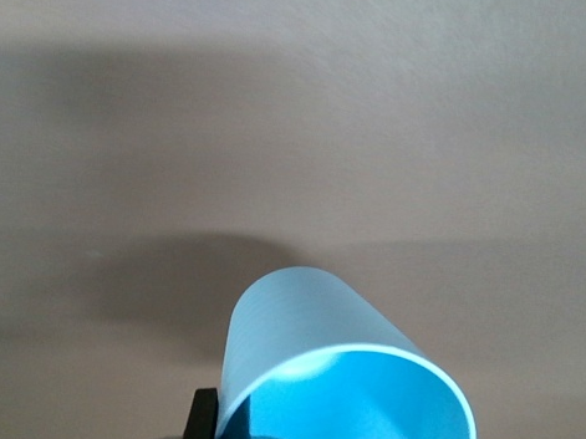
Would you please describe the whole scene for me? A light blue, hollow, cup-like object is at the bottom of the view, with its open end facing down toward the camera's lower edge. A small black piece touches its left side. Behind it is a plain grey-beige surface with soft shadows.
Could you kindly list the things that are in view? There is a light blue cup-like object, a small black piece beside it, and a plain grey-beige surface behind them.
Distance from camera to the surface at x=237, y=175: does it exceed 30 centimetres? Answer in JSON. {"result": false}
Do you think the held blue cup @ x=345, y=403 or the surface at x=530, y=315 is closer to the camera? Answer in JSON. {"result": "held blue cup @ x=345, y=403"}
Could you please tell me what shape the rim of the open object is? Round, like a circle
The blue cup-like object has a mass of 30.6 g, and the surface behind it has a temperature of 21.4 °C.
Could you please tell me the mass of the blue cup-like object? The blue cup-like object has a mass of 30.6 g.
